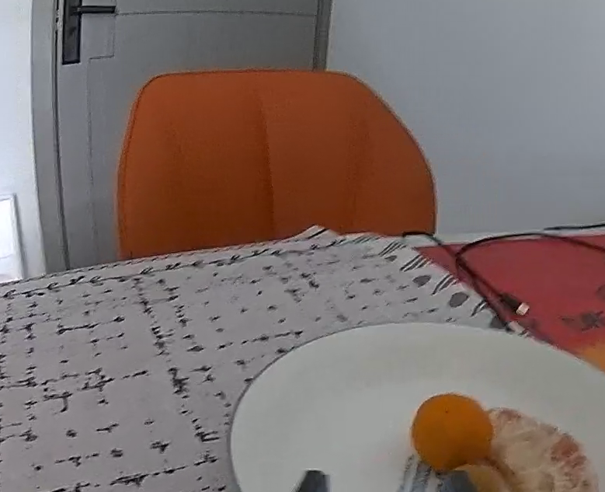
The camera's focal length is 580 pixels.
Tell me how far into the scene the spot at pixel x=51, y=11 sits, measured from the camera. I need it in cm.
roughly 138.4 cm
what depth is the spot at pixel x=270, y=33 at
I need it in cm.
roughly 166.7 cm
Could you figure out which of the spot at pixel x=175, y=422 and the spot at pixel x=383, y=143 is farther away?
the spot at pixel x=383, y=143
